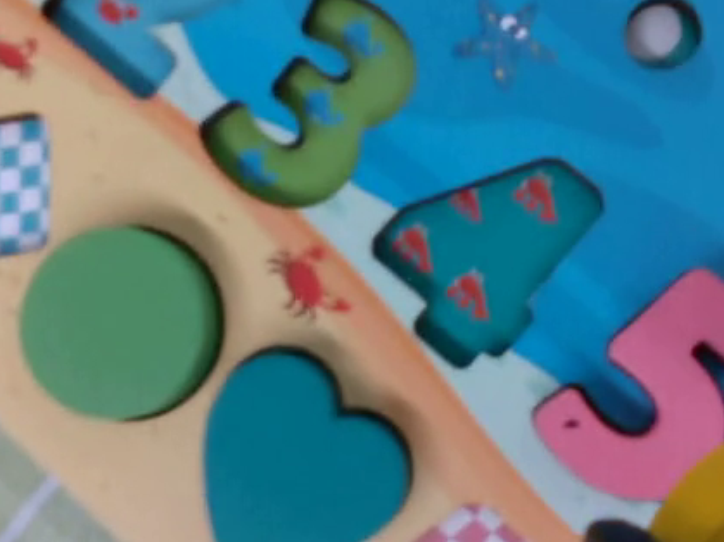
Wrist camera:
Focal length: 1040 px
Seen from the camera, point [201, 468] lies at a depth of 180 millimeters.
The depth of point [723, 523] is 107 millimeters.
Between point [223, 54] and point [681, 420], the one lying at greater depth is point [223, 54].
